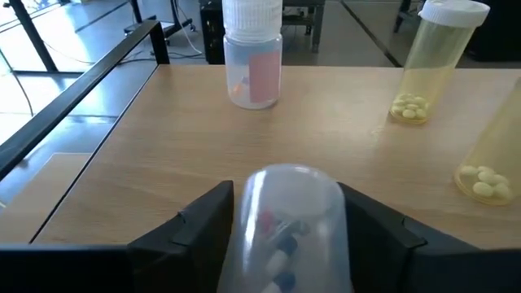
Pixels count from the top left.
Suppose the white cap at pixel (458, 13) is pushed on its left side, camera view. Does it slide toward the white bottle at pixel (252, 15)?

no

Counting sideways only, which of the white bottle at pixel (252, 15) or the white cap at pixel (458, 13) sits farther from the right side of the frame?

the white bottle

